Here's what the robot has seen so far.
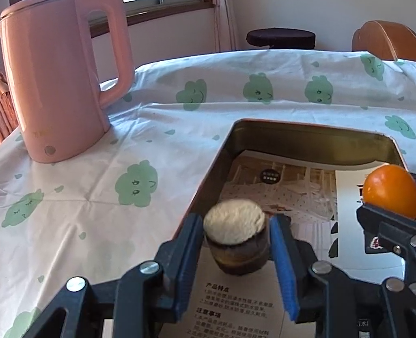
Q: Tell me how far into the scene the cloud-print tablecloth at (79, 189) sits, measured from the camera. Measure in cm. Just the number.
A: 24.0
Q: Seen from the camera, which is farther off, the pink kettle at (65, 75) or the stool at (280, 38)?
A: stool
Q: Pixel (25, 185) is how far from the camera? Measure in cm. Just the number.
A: 25.6
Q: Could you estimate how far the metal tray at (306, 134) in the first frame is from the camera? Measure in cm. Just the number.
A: 20.8
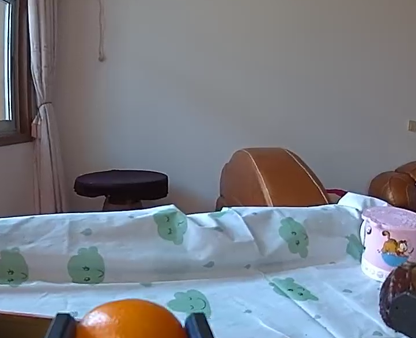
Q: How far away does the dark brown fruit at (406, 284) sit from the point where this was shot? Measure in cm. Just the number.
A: 13.7
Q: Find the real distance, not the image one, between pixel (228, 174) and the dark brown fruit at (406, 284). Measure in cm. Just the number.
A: 189.0
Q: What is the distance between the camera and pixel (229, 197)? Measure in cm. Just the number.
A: 201.3
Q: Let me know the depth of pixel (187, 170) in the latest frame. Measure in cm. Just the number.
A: 257.2
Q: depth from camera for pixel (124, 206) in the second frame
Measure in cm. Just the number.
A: 210.0
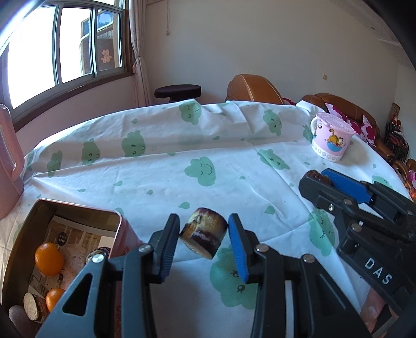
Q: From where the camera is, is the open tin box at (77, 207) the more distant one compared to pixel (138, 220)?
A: no
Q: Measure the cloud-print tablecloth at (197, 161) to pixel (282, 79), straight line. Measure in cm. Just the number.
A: 244.9
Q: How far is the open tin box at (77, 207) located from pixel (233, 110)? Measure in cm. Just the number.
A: 31.0
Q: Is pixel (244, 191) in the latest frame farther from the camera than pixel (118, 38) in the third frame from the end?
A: no
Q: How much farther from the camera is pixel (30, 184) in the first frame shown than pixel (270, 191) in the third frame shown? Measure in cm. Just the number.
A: 6.1
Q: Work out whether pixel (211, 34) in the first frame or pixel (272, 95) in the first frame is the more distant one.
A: pixel (211, 34) in the first frame
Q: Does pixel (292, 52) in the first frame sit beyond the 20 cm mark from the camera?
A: yes
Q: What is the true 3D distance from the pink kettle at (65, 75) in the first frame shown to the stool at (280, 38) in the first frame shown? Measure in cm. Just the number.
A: 185.8
